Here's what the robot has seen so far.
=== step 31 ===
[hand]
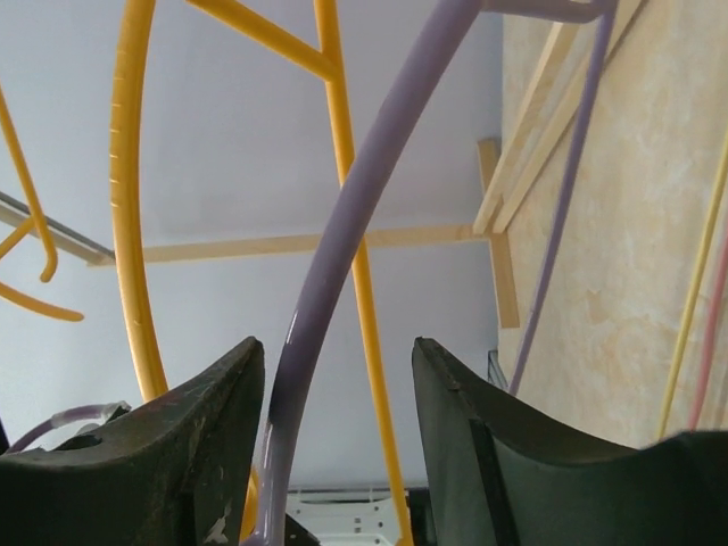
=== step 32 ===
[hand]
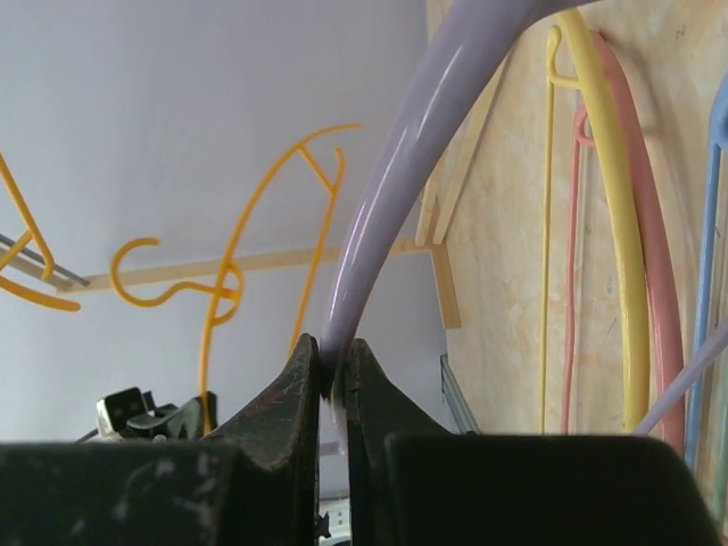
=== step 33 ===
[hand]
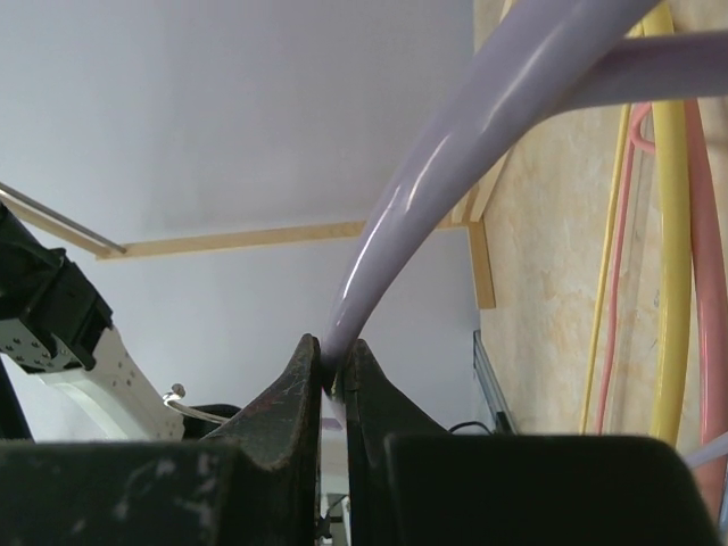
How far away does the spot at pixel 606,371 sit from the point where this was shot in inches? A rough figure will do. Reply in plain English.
It's about 13 inches away.

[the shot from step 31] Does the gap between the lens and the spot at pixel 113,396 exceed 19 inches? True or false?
true

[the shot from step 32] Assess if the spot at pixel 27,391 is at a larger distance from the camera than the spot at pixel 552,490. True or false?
true

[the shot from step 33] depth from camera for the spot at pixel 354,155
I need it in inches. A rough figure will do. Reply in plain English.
Its depth is about 31 inches.

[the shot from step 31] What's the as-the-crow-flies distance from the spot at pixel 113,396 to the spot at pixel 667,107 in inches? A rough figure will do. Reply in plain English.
Best guess: 37 inches.

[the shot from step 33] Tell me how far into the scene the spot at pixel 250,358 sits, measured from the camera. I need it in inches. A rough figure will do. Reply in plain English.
It's 36 inches away.

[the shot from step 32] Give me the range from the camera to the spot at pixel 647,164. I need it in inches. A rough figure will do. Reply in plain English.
The camera is 9 inches from the spot at pixel 647,164.

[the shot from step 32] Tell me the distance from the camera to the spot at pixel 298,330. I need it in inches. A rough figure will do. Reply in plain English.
Around 34 inches.

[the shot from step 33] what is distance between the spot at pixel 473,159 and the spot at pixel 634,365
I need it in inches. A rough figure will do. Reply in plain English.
Close to 11 inches.

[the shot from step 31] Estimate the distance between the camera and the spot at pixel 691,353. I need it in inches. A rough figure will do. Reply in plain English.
I'd say 11 inches.

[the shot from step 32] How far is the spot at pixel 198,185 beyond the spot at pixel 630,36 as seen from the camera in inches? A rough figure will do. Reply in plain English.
The spot at pixel 198,185 is farther by 22 inches.

